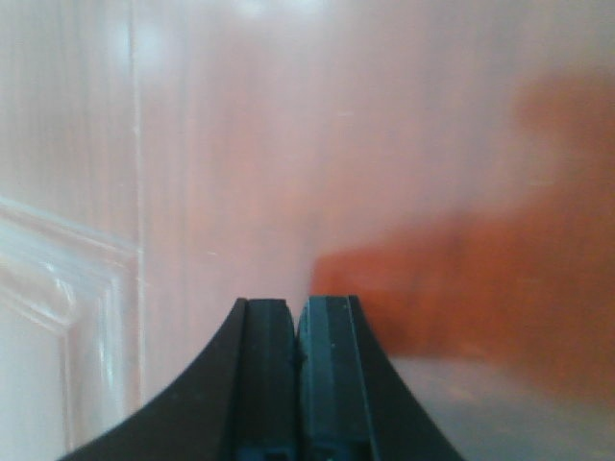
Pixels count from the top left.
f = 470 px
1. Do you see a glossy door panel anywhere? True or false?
True
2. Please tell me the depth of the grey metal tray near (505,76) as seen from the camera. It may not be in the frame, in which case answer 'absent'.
absent
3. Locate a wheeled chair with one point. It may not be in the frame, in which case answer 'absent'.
absent
